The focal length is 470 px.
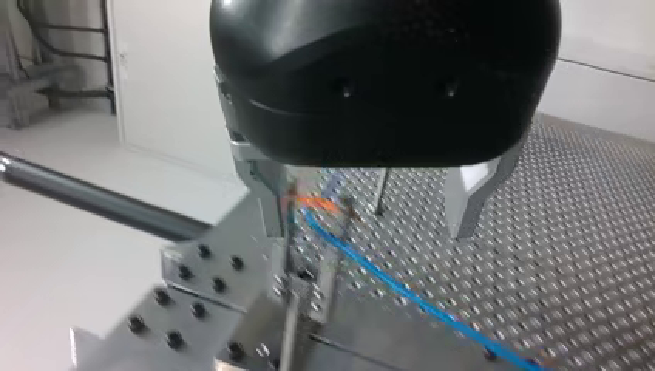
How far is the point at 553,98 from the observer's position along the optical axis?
131.3 cm

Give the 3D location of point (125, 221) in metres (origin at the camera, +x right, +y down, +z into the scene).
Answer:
(-0.214, 0.027, 0.490)

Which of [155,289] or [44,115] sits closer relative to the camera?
[155,289]

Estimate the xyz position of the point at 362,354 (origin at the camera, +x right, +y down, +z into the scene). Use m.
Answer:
(0.022, 0.115, 0.340)

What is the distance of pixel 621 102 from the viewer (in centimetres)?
126.6

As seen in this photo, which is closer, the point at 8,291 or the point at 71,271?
the point at 8,291

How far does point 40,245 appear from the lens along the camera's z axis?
1.415 m

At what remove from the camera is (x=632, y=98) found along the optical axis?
125.3 centimetres

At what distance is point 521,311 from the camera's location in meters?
0.411

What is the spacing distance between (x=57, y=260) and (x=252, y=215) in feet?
3.849

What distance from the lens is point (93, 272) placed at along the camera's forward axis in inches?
53.34

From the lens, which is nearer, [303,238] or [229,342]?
[229,342]

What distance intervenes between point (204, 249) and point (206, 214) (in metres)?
1.291

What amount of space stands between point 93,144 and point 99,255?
2.257ft

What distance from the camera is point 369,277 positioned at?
413 millimetres

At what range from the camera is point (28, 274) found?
4.307 feet

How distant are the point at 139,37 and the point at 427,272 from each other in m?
1.563

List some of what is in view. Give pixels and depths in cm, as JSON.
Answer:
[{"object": "clip post", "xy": [289, 331], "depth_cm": 22.7}]
